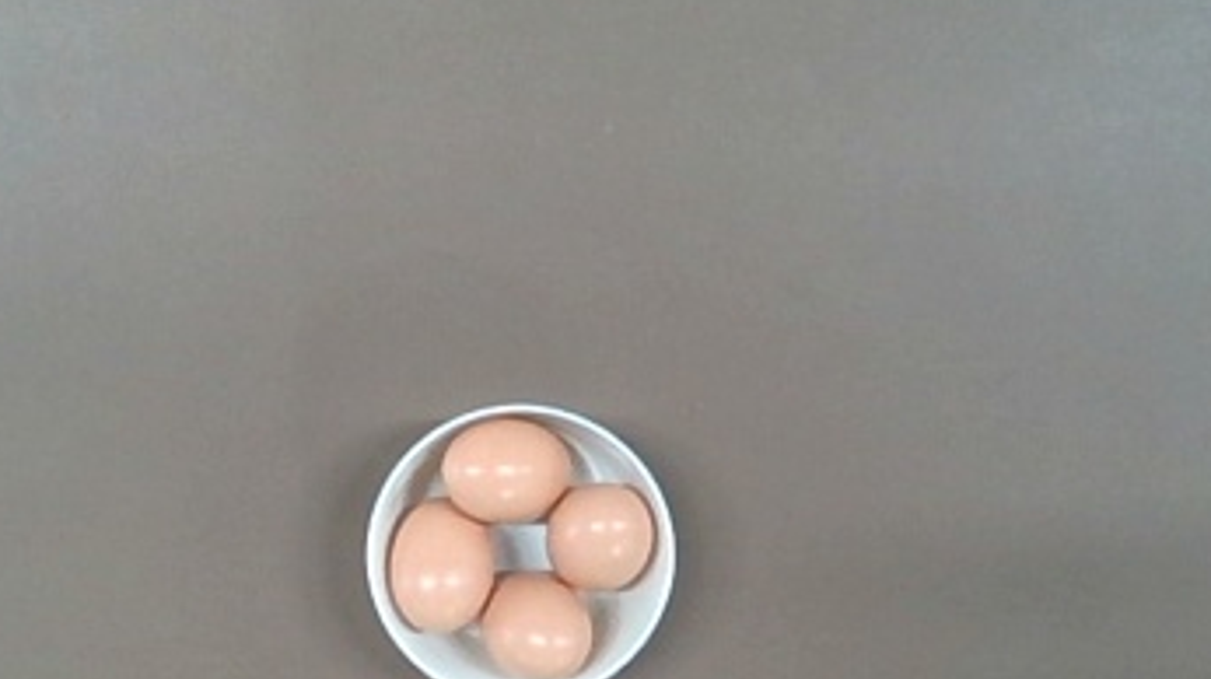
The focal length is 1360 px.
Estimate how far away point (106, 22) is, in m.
0.540
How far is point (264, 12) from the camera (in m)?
0.538
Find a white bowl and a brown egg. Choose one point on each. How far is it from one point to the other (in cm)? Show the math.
White bowl: at (628, 614), depth ≈ 53.8 cm
Brown egg: at (502, 463), depth ≈ 51.7 cm
Offset across the image ≈ 7.8 cm
Depth offset = 53.8 - 51.7 = 2.1 cm
Distance = sqrt(offset across the image^2 + depth offset^2) = sqrt(7.8^2 + 2.1^2) = 8.1 cm
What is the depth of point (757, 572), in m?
0.569
